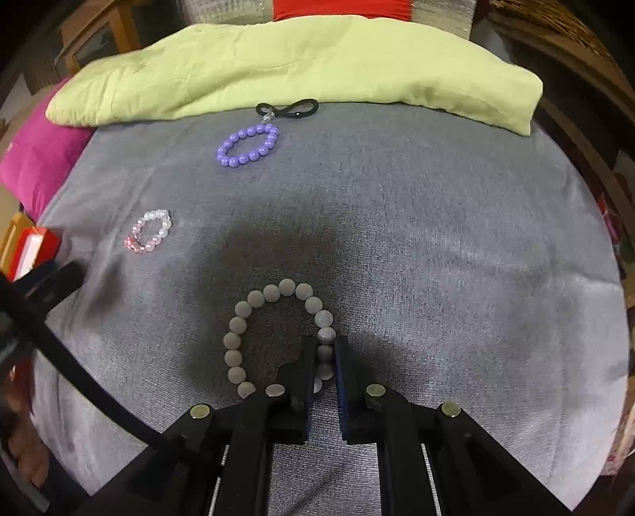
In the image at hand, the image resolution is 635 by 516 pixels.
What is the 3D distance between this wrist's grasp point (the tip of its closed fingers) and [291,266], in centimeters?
5.1

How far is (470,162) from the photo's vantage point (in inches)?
7.28

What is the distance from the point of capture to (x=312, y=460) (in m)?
0.101

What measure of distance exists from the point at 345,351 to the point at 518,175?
0.262m

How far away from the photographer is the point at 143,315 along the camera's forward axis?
0.451 ft

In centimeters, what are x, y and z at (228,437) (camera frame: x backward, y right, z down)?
(-6.0, -2.9, 4.8)

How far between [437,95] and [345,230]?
22.3cm

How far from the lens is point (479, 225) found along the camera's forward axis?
6.10 inches

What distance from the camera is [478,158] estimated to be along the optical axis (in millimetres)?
188

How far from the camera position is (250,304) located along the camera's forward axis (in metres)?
0.136

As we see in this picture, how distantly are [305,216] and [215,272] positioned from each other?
0.231 feet

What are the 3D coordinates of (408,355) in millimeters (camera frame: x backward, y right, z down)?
(-122, 47, 41)

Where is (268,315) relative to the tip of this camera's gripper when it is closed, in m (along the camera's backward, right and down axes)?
(-0.005, -0.031, -0.016)

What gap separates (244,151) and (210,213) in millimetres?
73

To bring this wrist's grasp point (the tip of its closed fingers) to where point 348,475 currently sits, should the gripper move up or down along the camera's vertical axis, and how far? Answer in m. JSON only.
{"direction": "down", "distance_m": 0.065}

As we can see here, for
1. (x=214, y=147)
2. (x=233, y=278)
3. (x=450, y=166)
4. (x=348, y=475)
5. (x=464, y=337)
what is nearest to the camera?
(x=348, y=475)

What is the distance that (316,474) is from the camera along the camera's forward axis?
3.83 inches

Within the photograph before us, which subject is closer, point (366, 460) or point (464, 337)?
point (366, 460)

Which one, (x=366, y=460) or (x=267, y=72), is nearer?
(x=366, y=460)

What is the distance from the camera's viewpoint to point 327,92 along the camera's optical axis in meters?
0.221

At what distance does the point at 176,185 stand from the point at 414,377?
0.244 m

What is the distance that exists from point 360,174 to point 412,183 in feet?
0.134

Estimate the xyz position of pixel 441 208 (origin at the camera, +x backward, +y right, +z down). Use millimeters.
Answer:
(-161, 89, -53)

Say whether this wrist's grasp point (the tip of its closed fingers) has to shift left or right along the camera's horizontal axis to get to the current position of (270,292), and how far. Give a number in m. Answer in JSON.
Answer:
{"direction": "left", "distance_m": 0.030}

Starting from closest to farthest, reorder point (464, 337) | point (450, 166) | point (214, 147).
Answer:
point (464, 337) < point (450, 166) < point (214, 147)

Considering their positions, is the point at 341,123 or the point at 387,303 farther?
the point at 341,123

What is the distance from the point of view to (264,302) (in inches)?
5.39
